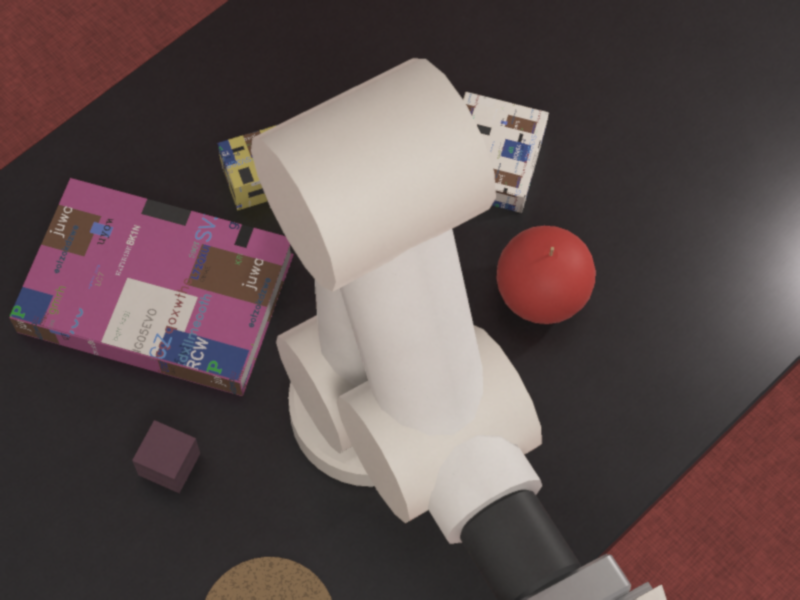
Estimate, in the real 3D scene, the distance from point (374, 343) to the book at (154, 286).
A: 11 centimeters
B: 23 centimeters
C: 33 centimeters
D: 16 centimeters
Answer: C: 33 centimeters
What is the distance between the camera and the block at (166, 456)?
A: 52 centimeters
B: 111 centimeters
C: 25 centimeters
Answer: B: 111 centimeters
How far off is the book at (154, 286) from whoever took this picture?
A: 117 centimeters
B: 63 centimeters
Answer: A: 117 centimeters
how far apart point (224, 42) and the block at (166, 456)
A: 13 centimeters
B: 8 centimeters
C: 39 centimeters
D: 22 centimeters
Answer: C: 39 centimeters
